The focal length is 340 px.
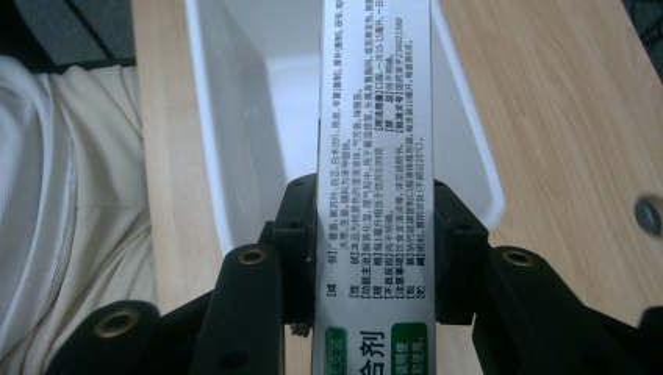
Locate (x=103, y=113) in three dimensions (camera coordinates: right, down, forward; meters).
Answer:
(-0.256, -0.085, 0.380)

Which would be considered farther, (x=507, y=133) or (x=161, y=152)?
(x=507, y=133)

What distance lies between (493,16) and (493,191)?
305 mm

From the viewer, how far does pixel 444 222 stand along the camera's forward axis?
80 mm

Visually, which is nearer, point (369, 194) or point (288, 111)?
point (369, 194)

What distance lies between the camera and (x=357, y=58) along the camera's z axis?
0.09 metres

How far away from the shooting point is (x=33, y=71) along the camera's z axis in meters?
0.45

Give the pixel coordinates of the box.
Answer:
(376, 117)

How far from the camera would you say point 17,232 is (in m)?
0.30

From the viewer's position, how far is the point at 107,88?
15.54 inches

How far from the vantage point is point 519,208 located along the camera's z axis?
1.164ft

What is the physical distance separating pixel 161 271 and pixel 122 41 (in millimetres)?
1028

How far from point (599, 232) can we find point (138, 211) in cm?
49.7

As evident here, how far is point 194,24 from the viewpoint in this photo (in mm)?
237

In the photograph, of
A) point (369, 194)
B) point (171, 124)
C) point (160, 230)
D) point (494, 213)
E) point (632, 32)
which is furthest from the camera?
point (632, 32)

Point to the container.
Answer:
(235, 117)

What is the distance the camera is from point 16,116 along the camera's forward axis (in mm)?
329

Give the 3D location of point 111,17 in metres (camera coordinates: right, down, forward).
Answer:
(-0.690, -0.539, 1.063)

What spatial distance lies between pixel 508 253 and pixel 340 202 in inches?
1.57
